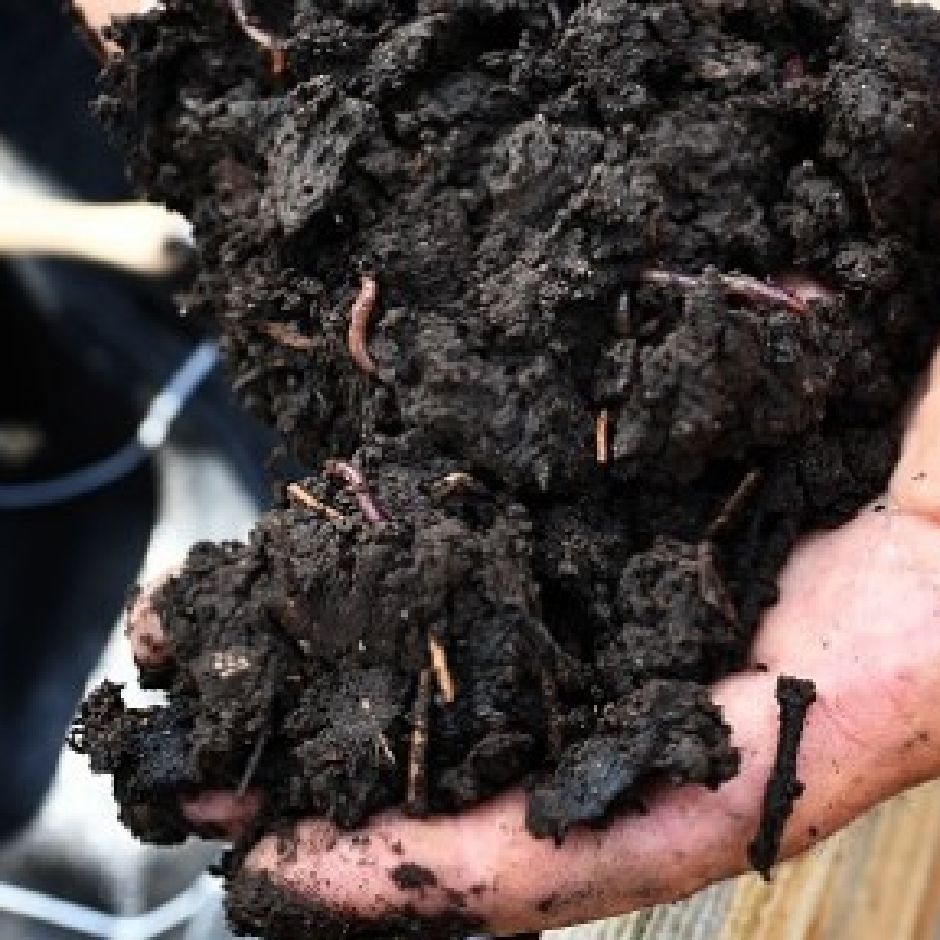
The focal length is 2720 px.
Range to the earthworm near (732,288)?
284 millimetres
